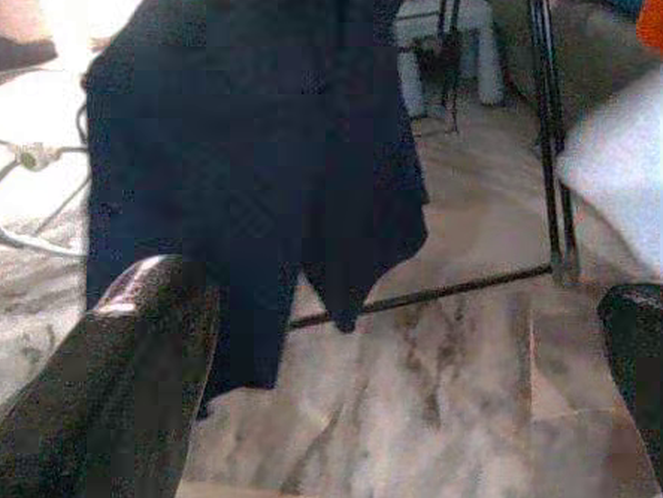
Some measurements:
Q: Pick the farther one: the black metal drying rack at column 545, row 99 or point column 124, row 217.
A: The black metal drying rack at column 545, row 99
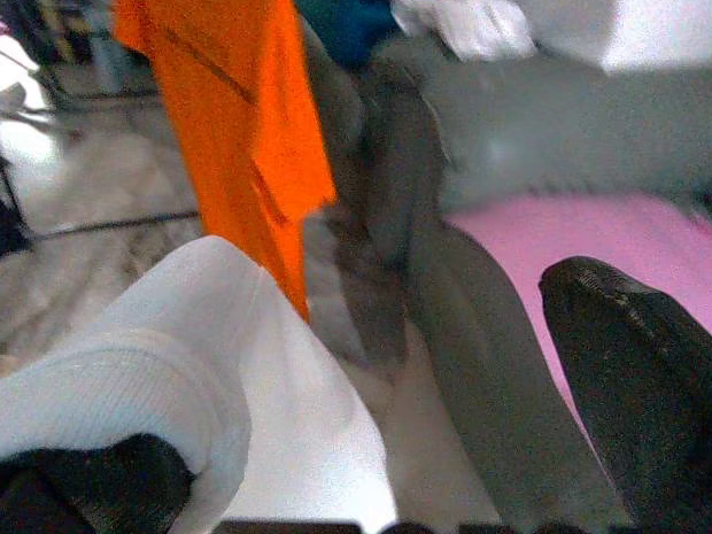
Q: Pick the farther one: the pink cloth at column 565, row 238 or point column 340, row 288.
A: Point column 340, row 288
